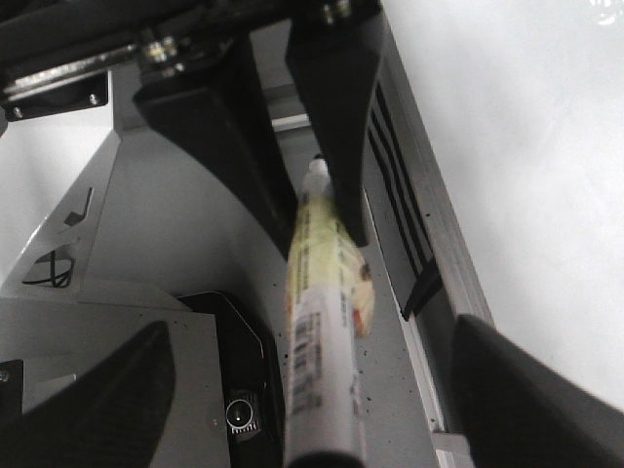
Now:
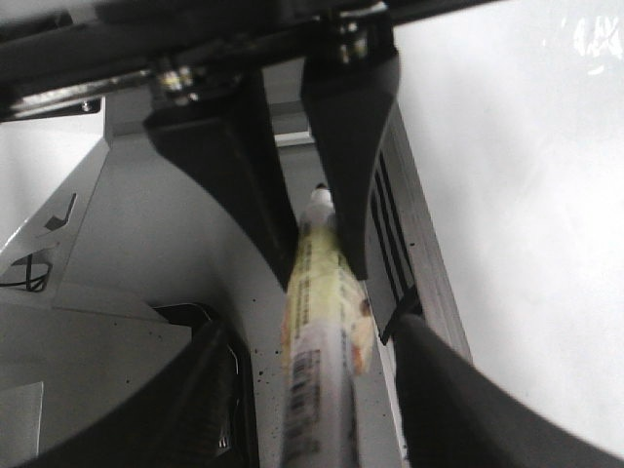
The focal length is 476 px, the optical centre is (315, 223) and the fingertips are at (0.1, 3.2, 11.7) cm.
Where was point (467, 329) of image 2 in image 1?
[488, 295]
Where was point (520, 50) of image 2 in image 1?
[527, 4]
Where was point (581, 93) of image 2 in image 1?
[593, 44]
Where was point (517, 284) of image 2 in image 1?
[536, 247]
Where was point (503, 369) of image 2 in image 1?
[527, 332]
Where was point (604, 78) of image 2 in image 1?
[616, 28]
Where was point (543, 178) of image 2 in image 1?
[558, 138]
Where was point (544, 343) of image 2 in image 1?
[567, 305]
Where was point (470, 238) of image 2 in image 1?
[486, 205]
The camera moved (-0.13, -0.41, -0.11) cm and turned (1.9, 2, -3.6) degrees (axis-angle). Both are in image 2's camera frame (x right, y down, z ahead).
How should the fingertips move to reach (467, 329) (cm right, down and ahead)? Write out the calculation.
Match in image 1: (488, 295)
Lens distortion: small
Corrected for the turn = (488, 295) rotated by (-1.9, -2, 3.6) degrees = (465, 320)
Disparity in y = 320 - 329 = -9 px, too small to triangulate
Depth: about 25.8 cm
Right of the camera = (x - centre x) * depth / focal length = (467 - 315) * 25.8 / 476 = 8.2 cm
Down from the camera = (y - centre y) * depth / focal length = (329 - 223) * 25.8 / 476 = 5.7 cm
Offset = (right, down, depth) - fingertips = (8.2, 5.7, 25.8) - (0.1, 3.2, 11.7) = (8.1, 2.5, 14.1) cm
Between the fingers? no
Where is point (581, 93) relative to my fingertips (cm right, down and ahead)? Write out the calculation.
Match in image 1: (593, 44)
Lens distortion: small, but the point shifts too little to triangulate reliably
Depth: about 23.1 cm
Right of the camera: about 12.7 cm
Down from the camera: about -6.3 cm
Offset = (right, down, depth) - fingertips = (12.7, -6.3, 23.1) - (0.1, 3.2, 11.7) = (12.6, -9.5, 11.4) cm
Between the fingers? no
